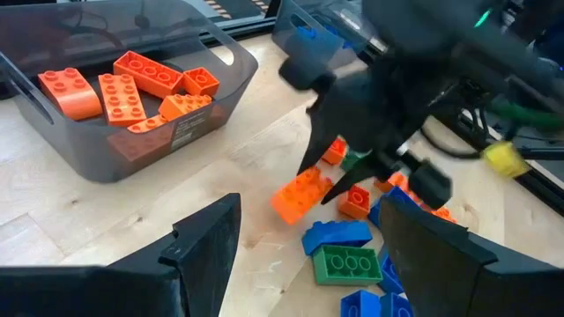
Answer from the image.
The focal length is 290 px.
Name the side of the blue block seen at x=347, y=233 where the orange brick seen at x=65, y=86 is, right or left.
left

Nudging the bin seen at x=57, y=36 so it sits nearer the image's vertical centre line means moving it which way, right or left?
right

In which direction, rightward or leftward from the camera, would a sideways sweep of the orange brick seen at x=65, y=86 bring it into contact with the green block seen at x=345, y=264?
rightward

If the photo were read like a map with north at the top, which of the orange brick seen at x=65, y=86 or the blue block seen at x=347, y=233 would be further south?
the blue block

